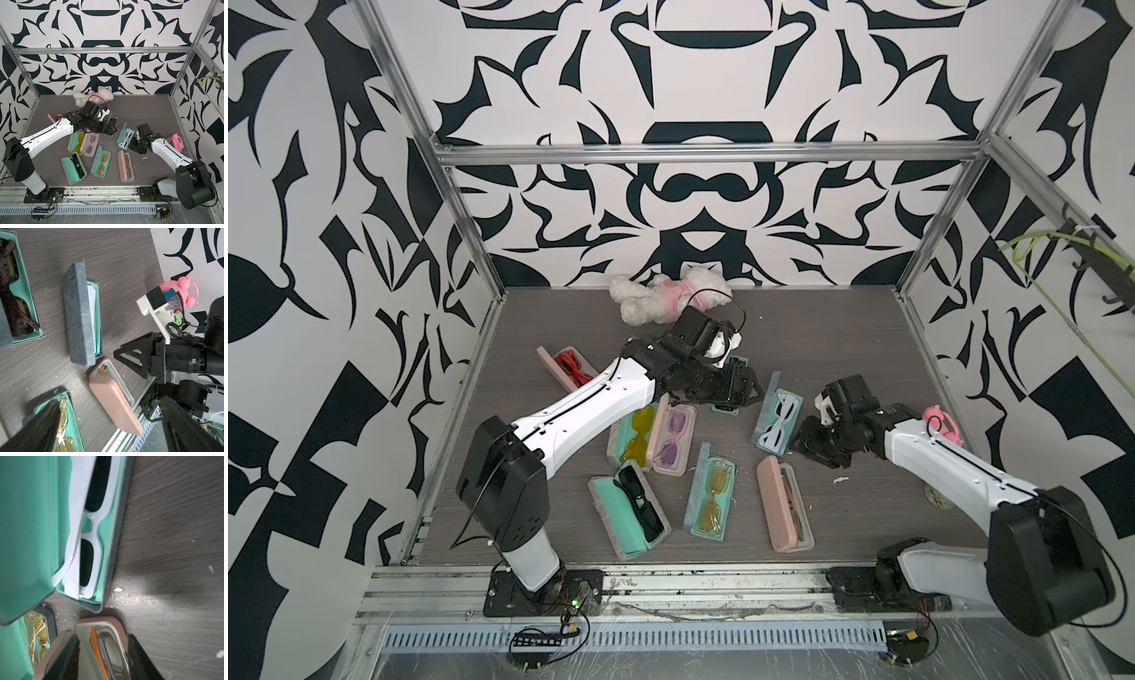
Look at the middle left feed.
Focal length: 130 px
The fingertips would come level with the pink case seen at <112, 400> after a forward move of 11.1 cm.
